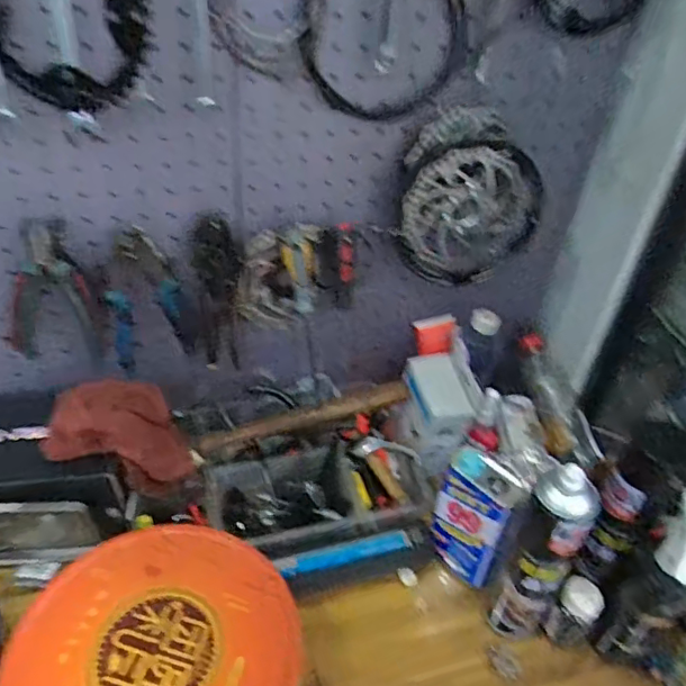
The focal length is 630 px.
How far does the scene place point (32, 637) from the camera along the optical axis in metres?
0.60

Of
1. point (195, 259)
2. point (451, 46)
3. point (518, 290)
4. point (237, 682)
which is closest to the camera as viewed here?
point (237, 682)

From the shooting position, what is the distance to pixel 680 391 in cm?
81.4

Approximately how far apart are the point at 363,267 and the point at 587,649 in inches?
21.29

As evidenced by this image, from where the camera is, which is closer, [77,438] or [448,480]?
[77,438]

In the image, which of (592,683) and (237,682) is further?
(592,683)

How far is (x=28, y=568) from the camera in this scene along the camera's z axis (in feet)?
2.47

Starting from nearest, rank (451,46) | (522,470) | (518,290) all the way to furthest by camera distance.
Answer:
(451,46), (522,470), (518,290)

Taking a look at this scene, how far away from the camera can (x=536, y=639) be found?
74.9 centimetres

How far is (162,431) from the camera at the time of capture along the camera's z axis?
2.459 ft

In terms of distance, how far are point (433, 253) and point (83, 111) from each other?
1.408ft

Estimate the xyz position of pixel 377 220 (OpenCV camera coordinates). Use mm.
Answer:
(43, -152, 783)

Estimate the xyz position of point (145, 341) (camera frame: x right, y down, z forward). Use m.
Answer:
(-0.241, -0.002, 0.768)

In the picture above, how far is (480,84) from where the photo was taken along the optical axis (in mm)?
706

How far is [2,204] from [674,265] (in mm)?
758

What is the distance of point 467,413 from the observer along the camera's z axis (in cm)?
84.6

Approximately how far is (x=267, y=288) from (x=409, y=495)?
343 millimetres

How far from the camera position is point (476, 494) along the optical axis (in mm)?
721

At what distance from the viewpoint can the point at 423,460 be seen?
0.88m

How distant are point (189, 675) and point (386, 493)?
1.152 ft

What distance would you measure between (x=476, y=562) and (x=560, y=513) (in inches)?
7.72

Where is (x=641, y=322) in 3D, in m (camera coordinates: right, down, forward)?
(0.394, -0.027, 0.831)

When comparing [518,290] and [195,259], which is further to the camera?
[518,290]
